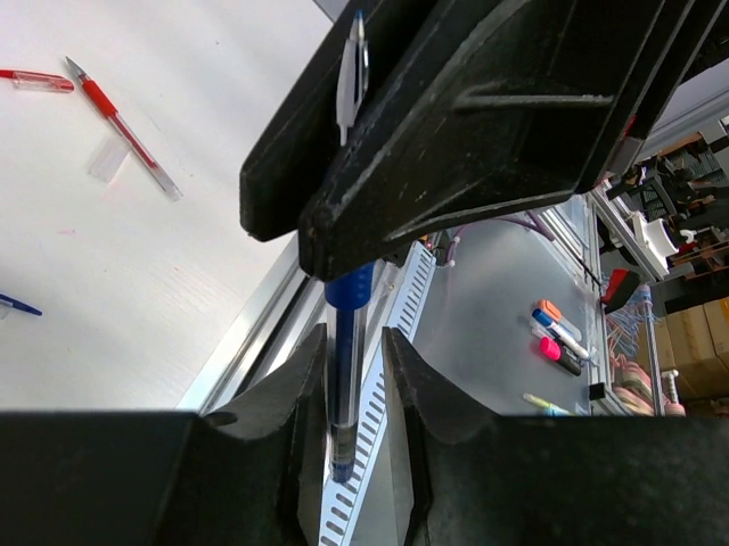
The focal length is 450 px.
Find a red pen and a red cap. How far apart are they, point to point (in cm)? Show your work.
Red pen: pixel (95, 93), depth ≈ 34.7 cm
Red cap: pixel (550, 349), depth ≈ 66.6 cm
Offset across the image ≈ 55.4 cm
Depth offset = 66.6 - 34.7 = 31.9 cm
Straight-line distance = √(offset across the image² + depth offset²) = √(55.4² + 31.9²) = 63.9 cm
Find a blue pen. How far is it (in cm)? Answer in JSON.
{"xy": [18, 306], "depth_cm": 26.4}
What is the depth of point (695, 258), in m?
3.999
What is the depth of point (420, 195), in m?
0.078
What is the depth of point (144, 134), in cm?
36.9
